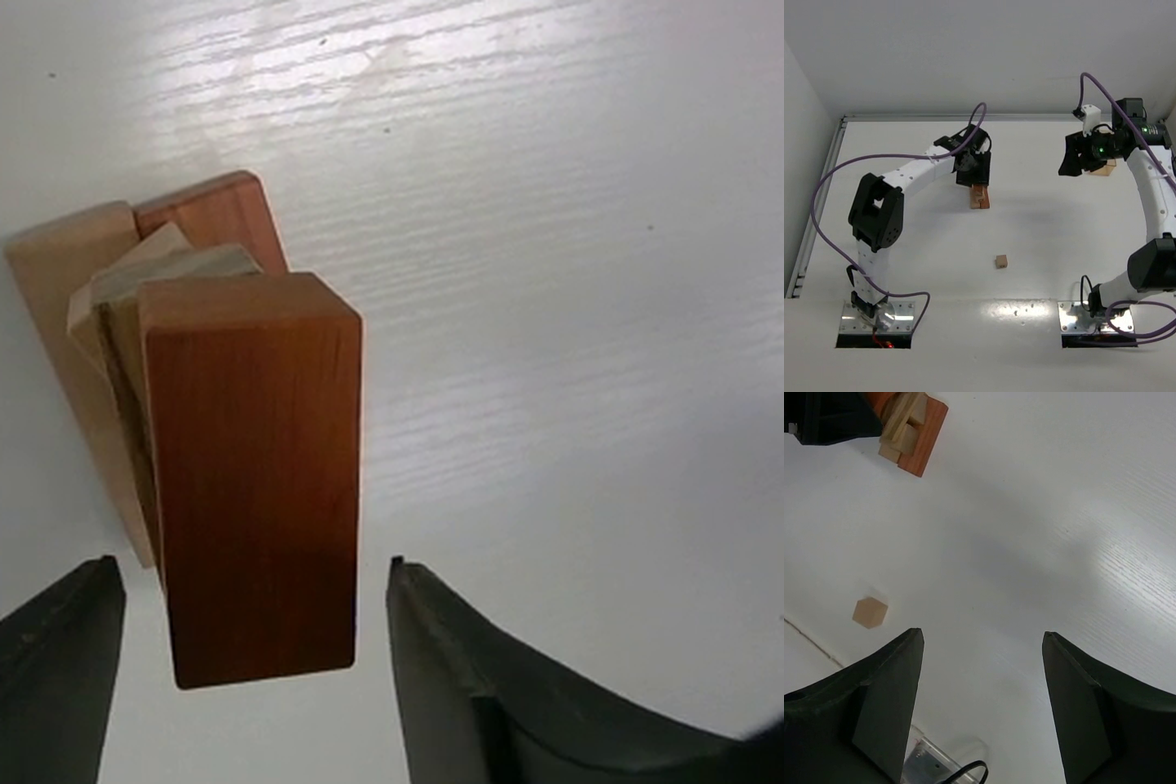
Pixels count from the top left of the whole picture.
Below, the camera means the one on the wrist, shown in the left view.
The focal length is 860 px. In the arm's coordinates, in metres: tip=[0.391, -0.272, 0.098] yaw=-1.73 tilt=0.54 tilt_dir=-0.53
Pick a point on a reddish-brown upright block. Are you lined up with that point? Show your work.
Reddish-brown upright block: at (249, 469)
Going straight down, the gripper lands at: (250, 575)
Error right in the image ≈ -0.002 m
Error up in the image ≈ 0.027 m
Image right, in the arm's axes = (cos(yaw), sin(yaw)) = (cos(-1.73), sin(-1.73)) = (-0.159, -0.987)
Image up, in the arm's axes = (-sin(yaw), cos(yaw)) = (0.987, -0.159)
Move = error right · image right + error up · image up = -0.002 · (-0.159, -0.987) + 0.027 · (0.987, -0.159) = (0.027, -0.002) m
Goal = tip + move = (0.391, -0.272) + (0.027, -0.002) = (0.418, -0.274) m
Length of the move = √(0.027² + (-0.002)²) = 0.027 m
Lined up (within 0.02 m)? 0.027 ≥ 0.02, so no
